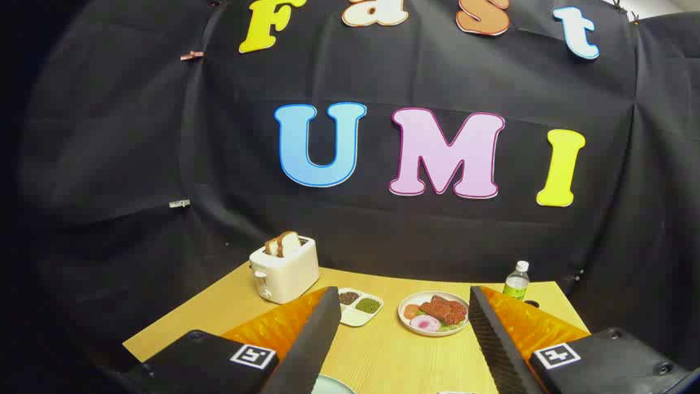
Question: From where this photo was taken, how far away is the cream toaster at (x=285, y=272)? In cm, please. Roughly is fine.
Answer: I'd estimate 73 centimetres.

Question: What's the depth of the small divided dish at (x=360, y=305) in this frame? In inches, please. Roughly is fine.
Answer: It's roughly 28 inches from the lens.

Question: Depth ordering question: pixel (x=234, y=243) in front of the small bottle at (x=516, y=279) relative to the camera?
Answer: no

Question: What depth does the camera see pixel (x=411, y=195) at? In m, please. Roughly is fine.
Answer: It's roughly 0.87 metres from the lens.

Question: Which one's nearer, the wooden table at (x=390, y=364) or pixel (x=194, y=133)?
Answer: The closer one is the wooden table at (x=390, y=364).

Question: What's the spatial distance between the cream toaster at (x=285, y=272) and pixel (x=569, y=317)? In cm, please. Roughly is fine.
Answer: About 82 centimetres, straight-line.

